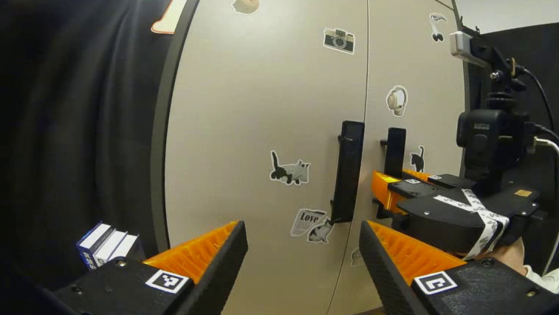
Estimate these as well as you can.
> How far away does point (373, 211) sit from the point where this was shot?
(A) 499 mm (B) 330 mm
B
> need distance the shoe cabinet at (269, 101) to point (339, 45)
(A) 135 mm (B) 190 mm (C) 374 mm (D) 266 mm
A
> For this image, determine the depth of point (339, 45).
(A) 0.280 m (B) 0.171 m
A
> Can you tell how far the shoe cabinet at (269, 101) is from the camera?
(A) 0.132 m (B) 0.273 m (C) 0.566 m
B
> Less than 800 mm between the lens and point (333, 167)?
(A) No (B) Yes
B
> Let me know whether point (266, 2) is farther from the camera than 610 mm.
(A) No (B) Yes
A
